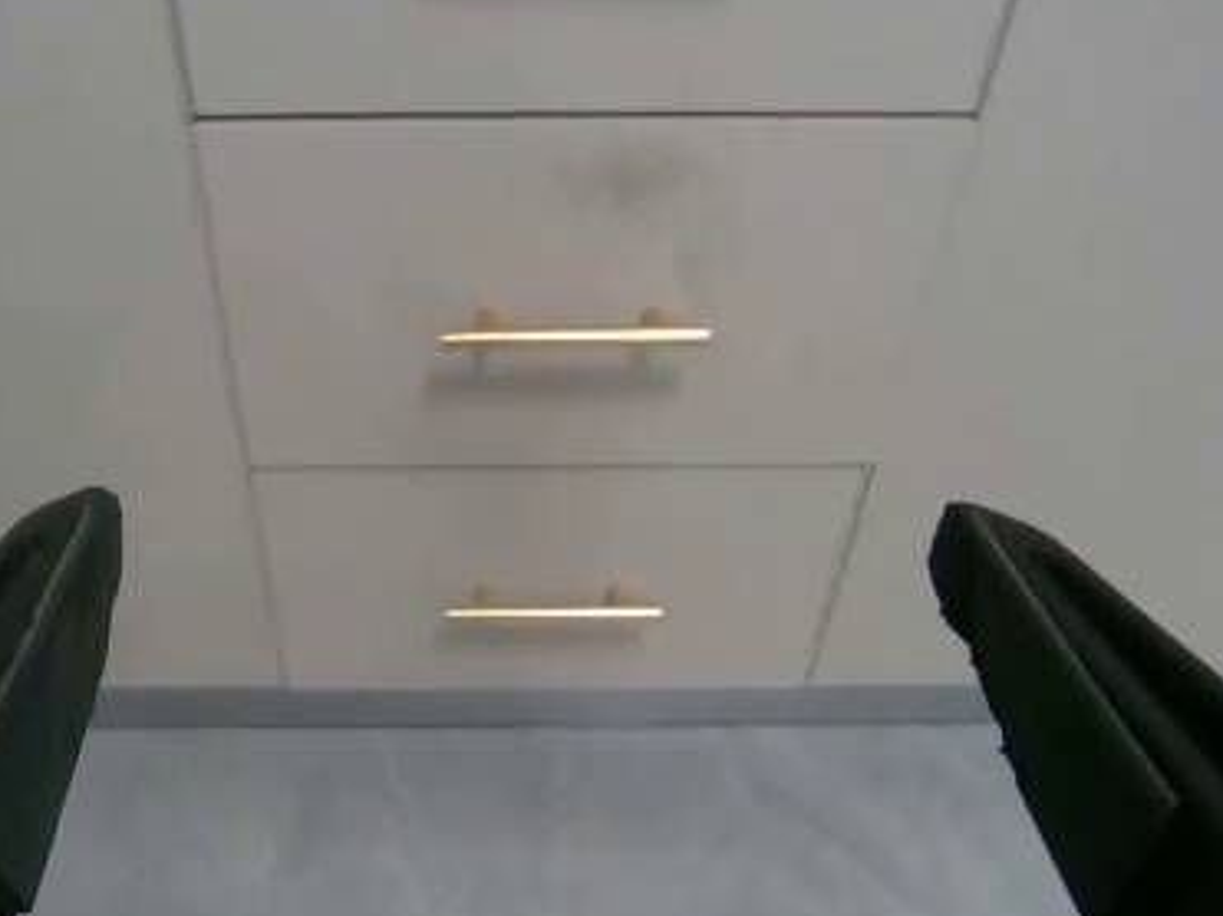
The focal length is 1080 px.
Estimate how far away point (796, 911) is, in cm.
78.5
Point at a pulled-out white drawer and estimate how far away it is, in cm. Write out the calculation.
Pixel: (743, 225)
Opposite edges: (225, 291), (921, 291)
Apparent size = 921 − 225 = 696 px
True size ≈ 38.3 cm
Distance from the camera = focal length × true size / apparent size = 1080 × 38.3 / 696 = 59.4 cm
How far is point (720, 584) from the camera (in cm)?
73.5
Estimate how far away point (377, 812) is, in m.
0.839
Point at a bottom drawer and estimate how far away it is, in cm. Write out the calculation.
Pixel: (713, 542)
Opposite edges: (275, 578), (832, 578)
Apparent size = 832 − 275 = 557 px
True size ≈ 37.8 cm
Distance from the camera = focal length × true size / apparent size = 1080 × 37.8 / 557 = 73.3 cm
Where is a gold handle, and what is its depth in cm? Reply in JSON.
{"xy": [654, 331], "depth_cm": 60.6}
